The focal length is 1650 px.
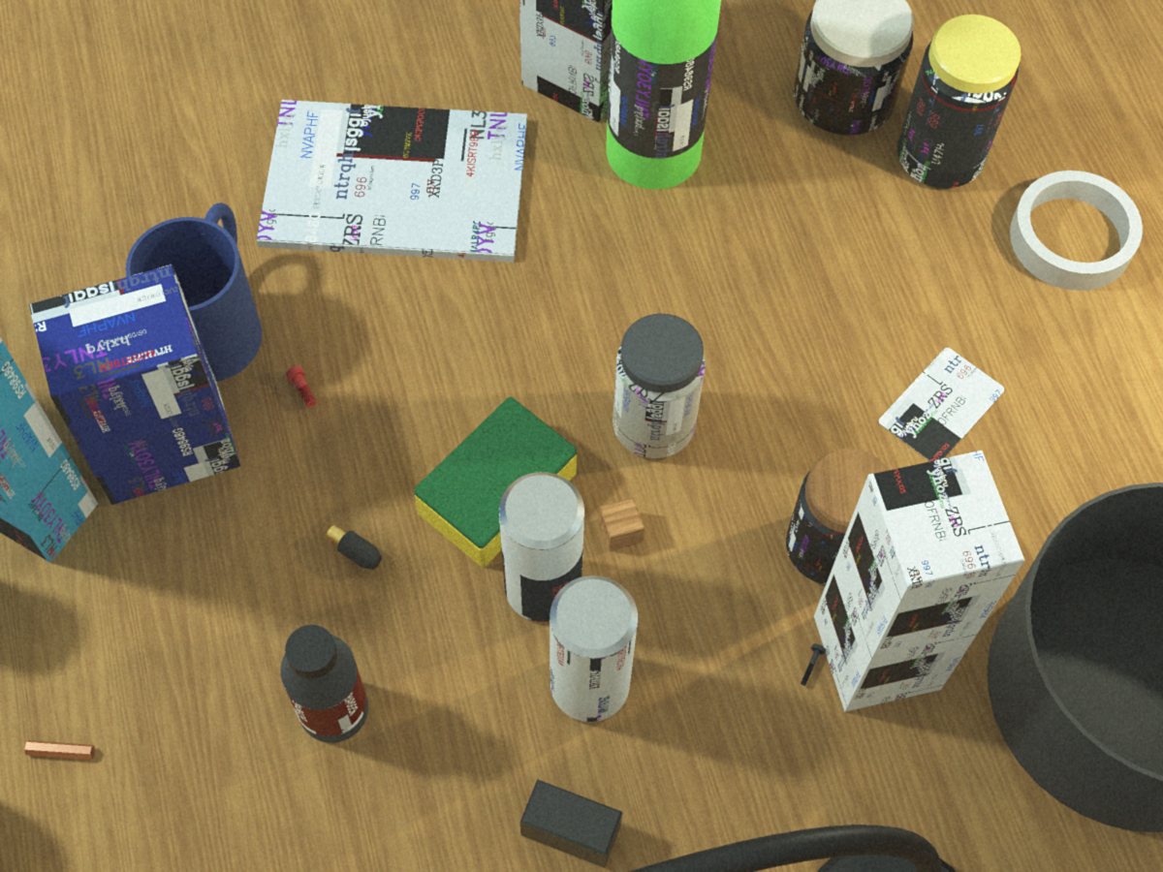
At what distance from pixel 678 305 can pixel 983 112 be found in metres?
0.264

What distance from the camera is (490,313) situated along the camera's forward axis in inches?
49.00

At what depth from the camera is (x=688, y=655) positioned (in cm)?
112.2

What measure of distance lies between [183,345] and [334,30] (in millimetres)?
431

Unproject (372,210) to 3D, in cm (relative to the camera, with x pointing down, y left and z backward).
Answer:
(-17.4, 16.1, -127.4)

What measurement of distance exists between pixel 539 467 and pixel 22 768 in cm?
39.4

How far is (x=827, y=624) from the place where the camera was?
1.103 metres

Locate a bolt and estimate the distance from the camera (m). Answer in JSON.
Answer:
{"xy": [812, 662], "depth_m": 1.114}

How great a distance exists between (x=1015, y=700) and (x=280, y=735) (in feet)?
1.571

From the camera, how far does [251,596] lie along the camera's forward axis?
3.732 ft

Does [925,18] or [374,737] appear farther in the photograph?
[925,18]

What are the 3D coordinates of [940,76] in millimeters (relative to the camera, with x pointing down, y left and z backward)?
(-262, -261, -1201)

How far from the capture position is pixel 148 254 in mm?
1169

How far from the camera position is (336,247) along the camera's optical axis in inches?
49.70

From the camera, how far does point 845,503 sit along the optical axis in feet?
3.492

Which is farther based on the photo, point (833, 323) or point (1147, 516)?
point (833, 323)

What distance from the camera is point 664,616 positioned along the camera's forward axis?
1135mm

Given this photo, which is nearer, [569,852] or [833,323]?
[569,852]
